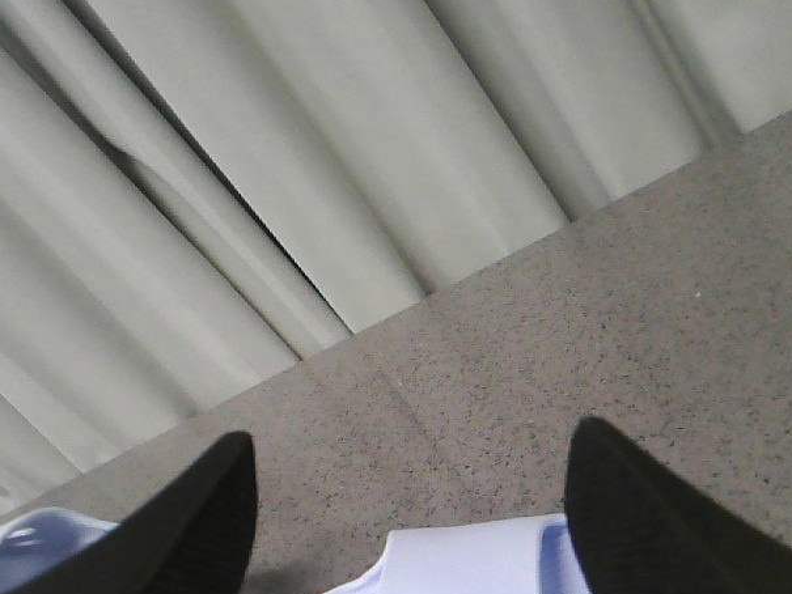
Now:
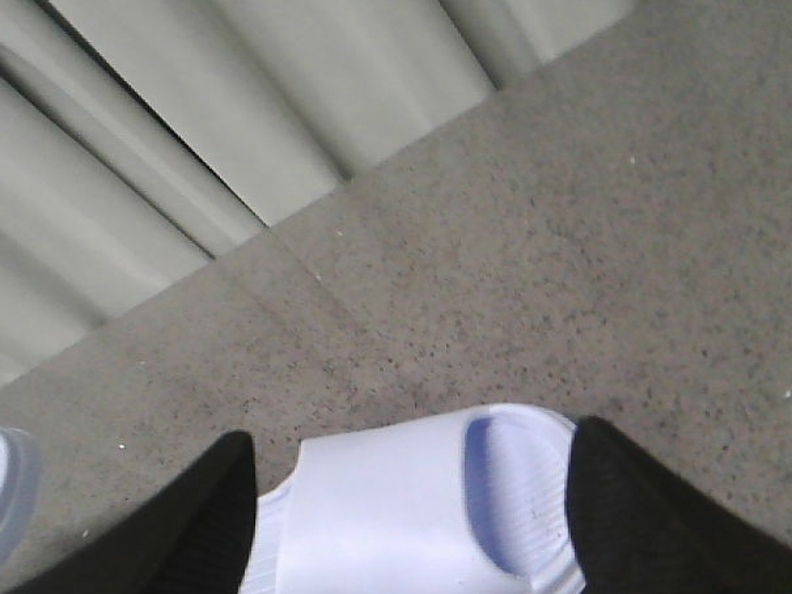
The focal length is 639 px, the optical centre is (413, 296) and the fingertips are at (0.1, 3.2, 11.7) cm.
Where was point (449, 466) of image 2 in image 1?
[527, 565]
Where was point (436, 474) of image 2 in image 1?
[514, 571]
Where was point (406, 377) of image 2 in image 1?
[482, 483]
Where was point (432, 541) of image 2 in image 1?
out of view
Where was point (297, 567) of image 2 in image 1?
out of view
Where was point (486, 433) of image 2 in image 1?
[559, 540]
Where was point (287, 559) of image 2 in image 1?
out of view
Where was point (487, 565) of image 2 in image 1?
out of view
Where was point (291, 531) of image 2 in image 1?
out of view
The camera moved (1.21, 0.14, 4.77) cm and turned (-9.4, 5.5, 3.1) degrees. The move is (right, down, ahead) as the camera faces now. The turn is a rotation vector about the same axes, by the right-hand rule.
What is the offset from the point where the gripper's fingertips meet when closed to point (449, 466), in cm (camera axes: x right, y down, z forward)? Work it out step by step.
Match in image 1: (527, 565)
Lens distortion: small
Corrected for the turn = (527, 565) rotated by (9.4, -5.5, -3.1) degrees = (471, 442)
Parallax in y = 442 - 466 = -24 px
Pixels from centre = 442 - 296 = 146 px
Depth = (focal length * move down - pixels from centre * move ahead) / parallax = (639 * 0.14 - 146 * 4.77) / (-24) = (89.46 - 696.42) / (-24) = -606.96 / (-24) = 25.3 cm
Right of the camera = (x - centre x) * depth / focal length = (449 - 413) * 25.3 / 639 = 1.4 cm
Down from the camera = (y - centre y) * depth / focal length = (466 - 296) * 25.3 / 639 = 6.7 cm
Offset = (right, down, depth) - fingertips = (1.4, 6.7, 25.3) - (0.1, 3.2, 11.7) = (1.3, 3.5, 13.6) cm
Between the fingers? no
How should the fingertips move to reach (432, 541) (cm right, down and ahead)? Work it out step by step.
Match in image 1: out of view, so can't triangulate
Depth by eye ≈ 23.9 cm
Right of the camera = (x - centre x) * depth / focal length = (432 - 413) * 23.9 / 639 = 0.7 cm
Down from the camera = (y - centre y) * depth / focal length = (541 - 296) * 23.9 / 639 = 9.2 cm
Offset = (right, down, depth) - fingertips = (0.7, 9.2, 23.9) - (0.1, 3.2, 11.7) = (0.6, 6.0, 12.2) cm
Between the fingers? no
